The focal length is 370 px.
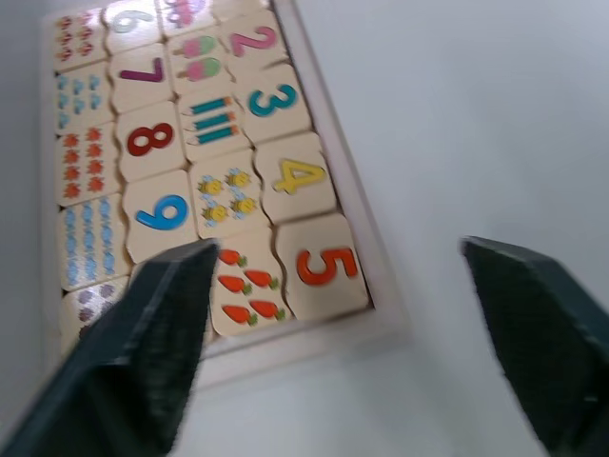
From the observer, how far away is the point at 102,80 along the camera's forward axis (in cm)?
17.2

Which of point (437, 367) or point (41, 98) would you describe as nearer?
point (437, 367)

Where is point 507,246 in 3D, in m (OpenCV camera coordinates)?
(0.051, 0.005, 0.091)

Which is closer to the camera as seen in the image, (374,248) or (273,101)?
(374,248)

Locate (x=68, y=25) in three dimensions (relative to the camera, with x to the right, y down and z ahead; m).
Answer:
(-0.121, -0.104, 0.188)

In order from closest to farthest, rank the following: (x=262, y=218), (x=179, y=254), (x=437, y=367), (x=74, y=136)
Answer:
(x=179, y=254), (x=437, y=367), (x=262, y=218), (x=74, y=136)

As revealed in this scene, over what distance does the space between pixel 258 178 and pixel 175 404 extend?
0.305ft

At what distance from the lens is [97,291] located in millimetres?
138

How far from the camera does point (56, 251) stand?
147mm

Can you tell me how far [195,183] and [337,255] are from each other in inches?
2.52

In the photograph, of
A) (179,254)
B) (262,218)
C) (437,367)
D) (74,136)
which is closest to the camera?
(179,254)

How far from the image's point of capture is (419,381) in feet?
0.394

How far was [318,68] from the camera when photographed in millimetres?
164

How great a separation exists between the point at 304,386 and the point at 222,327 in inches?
1.37

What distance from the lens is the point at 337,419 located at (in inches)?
4.69

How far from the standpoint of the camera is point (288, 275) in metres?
0.133

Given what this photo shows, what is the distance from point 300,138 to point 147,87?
0.077m

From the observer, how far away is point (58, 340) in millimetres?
136

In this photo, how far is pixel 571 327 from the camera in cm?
6.1

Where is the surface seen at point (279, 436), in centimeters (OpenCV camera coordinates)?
(-0.8, 6.9, 11.9)

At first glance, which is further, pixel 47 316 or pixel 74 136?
pixel 74 136

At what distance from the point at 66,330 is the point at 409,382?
0.125 meters

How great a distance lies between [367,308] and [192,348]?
6.9cm
